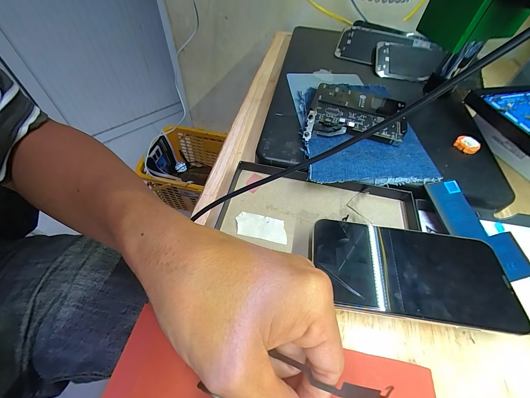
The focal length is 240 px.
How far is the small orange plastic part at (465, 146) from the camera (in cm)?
25.8
